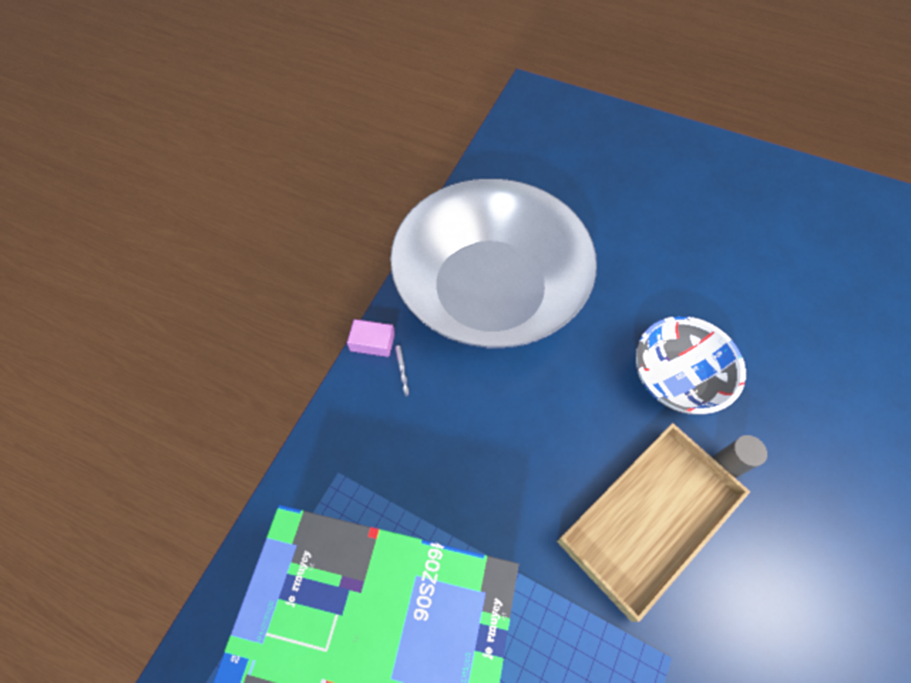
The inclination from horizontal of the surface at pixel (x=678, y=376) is 0 deg.
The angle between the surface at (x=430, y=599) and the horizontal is 0 deg.
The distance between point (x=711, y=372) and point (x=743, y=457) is 122 millimetres.
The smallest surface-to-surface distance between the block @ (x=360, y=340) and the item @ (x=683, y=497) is 273 millimetres.
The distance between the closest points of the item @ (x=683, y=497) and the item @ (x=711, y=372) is 14 millimetres.
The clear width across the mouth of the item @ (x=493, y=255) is 234 millimetres.
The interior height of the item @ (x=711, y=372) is 33 millimetres.
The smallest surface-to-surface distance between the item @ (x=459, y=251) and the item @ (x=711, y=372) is 75 millimetres.
